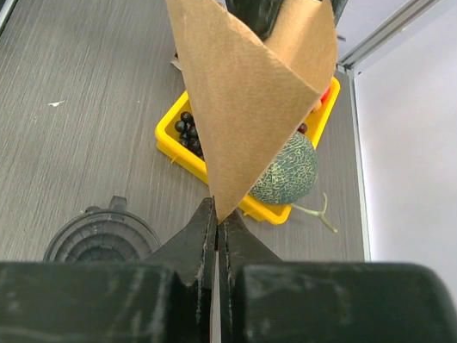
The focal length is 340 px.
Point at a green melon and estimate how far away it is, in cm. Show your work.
Pixel: (289, 177)
Endpoints: (270, 204), (313, 147)
Span in the image = sqrt((313 - 270)^2 + (204 - 147)^2) = 71 px
Real span ≈ 10.2 cm
Distance from the camera = focal length * real span / span in the image = 340 * 10.2 / 71 = 48.8 cm
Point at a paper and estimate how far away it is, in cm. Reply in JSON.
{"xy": [253, 90], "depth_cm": 9.9}
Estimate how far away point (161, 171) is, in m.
0.534
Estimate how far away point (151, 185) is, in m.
0.520
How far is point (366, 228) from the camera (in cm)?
68.9
